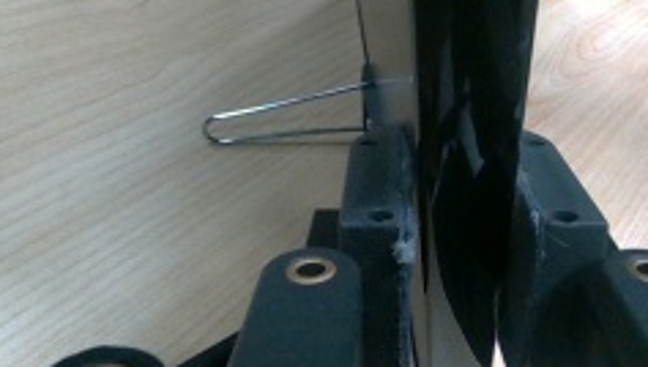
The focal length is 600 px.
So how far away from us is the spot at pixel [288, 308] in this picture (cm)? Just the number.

6.7

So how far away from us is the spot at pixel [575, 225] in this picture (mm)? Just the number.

74

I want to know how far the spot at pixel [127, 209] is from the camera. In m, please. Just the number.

0.226

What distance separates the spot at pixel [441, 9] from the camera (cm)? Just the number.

6.3

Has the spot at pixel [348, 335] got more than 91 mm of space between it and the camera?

no

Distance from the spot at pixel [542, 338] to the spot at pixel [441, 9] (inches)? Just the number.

1.9

